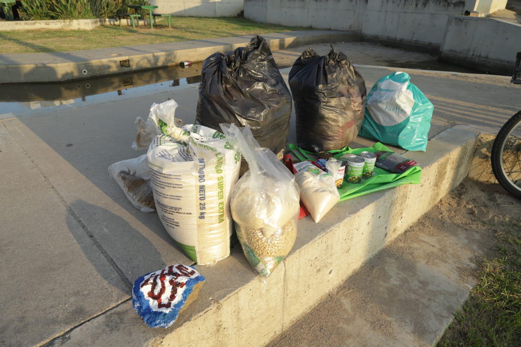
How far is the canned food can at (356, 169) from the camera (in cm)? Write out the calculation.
Endpoints: (357, 155), (353, 183)
Physical span ≈ 18.3 cm
Span in pixels = √((357 - 353)² + (183 - 155)²) = 28 px
Focal length ≈ 340 px
Distance from the camera = focal length · physical span / span in pixels = 340 · 18.3 / 28 = 222.2 cm
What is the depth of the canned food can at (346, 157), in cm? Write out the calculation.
Endpoints: (338, 159), (358, 155)
Physical span ≈ 14.5 cm
Span in pixels = √((358 - 338)² + (159 - 155)²) = 20 px
Distance from the camera = focal length · physical span / span in pixels = 340 · 14.5 / 20 = 246.5 cm
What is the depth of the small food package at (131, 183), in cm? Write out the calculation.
Endpoints: (136, 157), (145, 212)
Physical span ≈ 33.5 cm
Span in pixels = √((145 - 136)² + (212 - 157)²) = 56 px
Distance from the camera = focal length · physical span / span in pixels = 340 · 33.5 / 56 = 203.4 cm
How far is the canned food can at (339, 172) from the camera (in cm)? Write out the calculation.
Endpoints: (342, 161), (337, 188)
Physical span ≈ 17.0 cm
Span in pixels = √((342 - 337)² + (188 - 161)²) = 27 px
Distance from the camera = focal length · physical span / span in pixels = 340 · 17.0 / 27 = 214.1 cm
